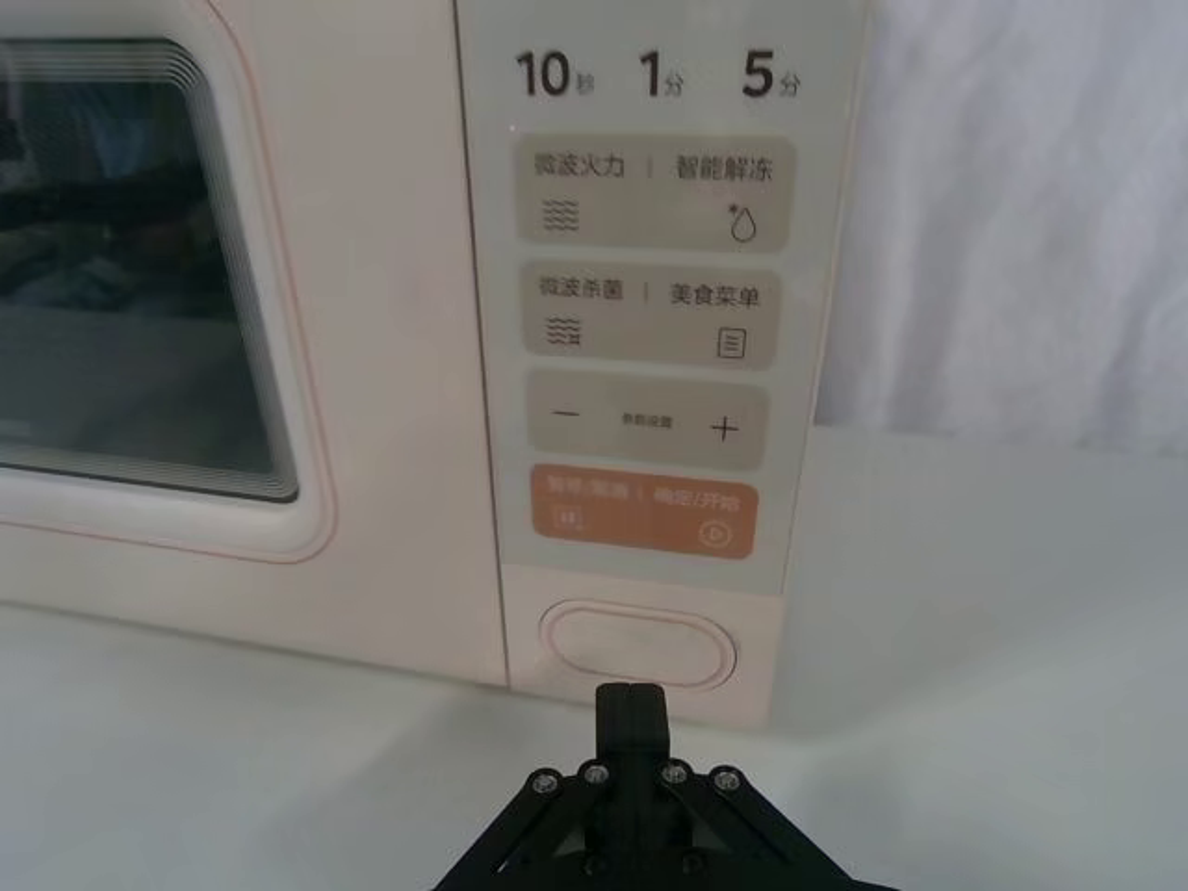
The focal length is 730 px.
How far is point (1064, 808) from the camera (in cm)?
21.2
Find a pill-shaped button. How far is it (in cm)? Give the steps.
Location: (643, 650)
Endpoints: (544, 631), (734, 658)
Span in the image = √((734 - 544)² + (658 - 631)²) = 192 px
True span ≈ 5.6 cm
Depth = focal length · true span / span in the image = 730 · 5.6 / 192 = 21.3 cm
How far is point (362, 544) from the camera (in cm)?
21.8
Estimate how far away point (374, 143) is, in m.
0.161
